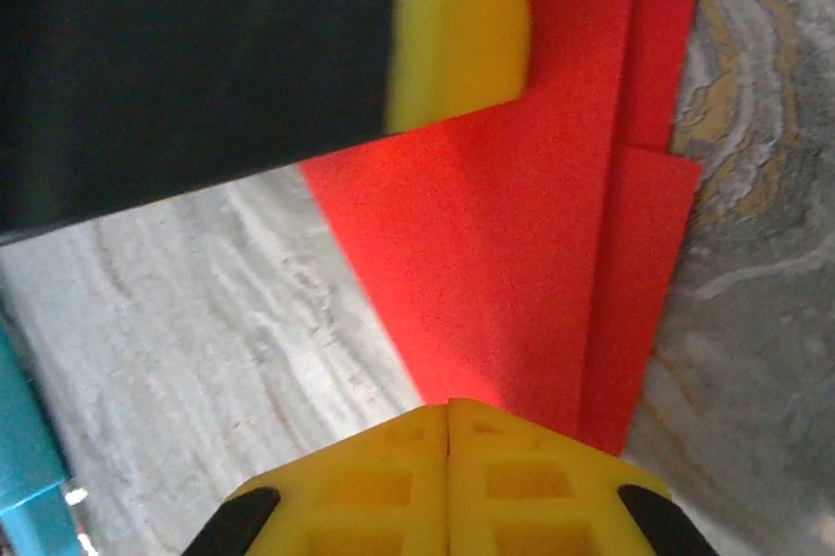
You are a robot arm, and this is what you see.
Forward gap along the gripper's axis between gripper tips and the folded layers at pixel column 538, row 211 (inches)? Approximately 0.6 in
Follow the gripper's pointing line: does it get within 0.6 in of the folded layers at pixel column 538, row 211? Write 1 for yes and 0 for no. 0
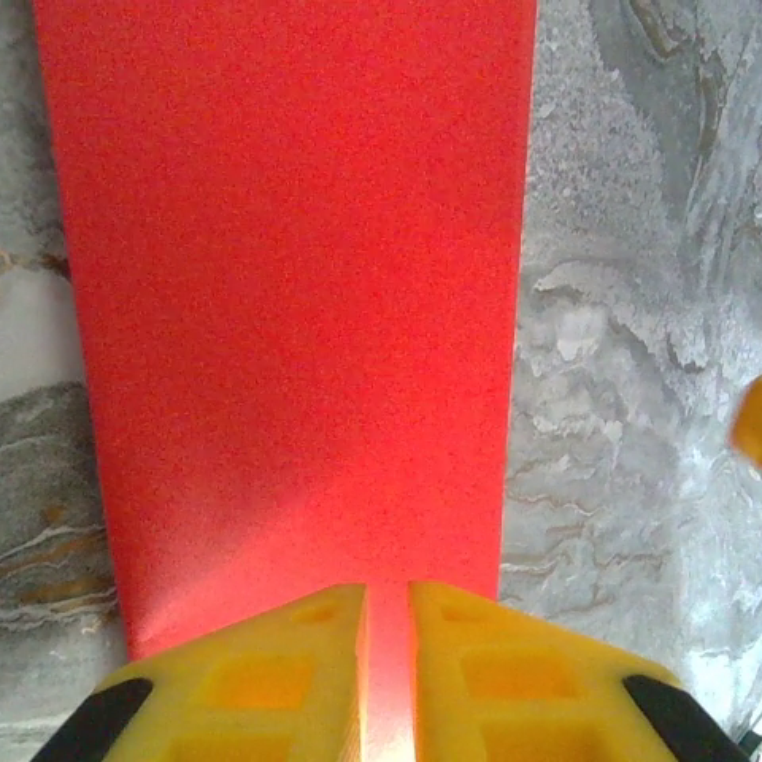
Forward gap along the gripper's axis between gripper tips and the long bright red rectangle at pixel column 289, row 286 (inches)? Approximately 0.9 in
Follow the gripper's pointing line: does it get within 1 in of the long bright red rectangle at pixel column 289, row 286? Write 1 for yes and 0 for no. 0
